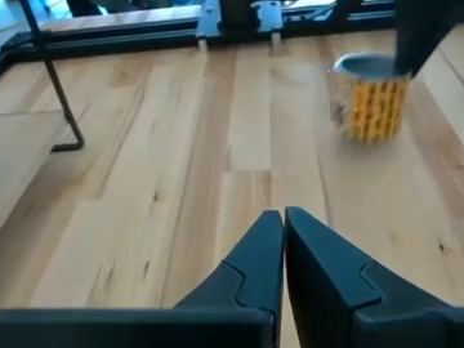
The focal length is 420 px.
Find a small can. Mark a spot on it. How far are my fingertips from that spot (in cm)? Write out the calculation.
Where the fingertips would meet: at (280, 226), depth ≈ 11.0 cm
Small can: at (367, 84), depth ≈ 35.6 cm
Forward = object depth - fingertip depth = 35.6 - 11.0 = 24.6 cm
Right of the fingertips ≈ 9.8 cm
Down from the fingertips ≈ -7.8 cm
Distance = sqrt(forward^2 + right^2 + down^2) = sqrt(24.6^2 + 9.8^2 + (-7.8)^2) = 27.6 cm
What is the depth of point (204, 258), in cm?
31.3
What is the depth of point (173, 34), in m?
0.62
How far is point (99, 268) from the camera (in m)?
0.32
